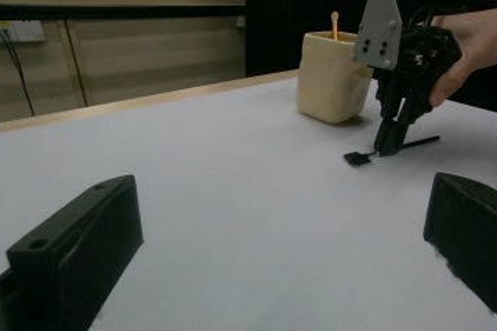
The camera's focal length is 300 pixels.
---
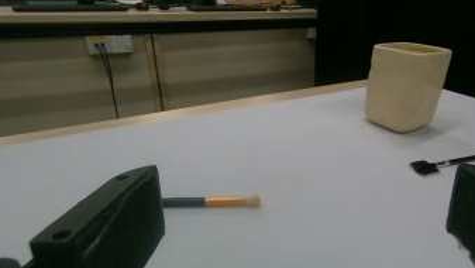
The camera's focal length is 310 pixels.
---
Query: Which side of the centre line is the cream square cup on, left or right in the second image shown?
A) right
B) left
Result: A
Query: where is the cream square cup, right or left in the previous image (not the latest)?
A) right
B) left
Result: A
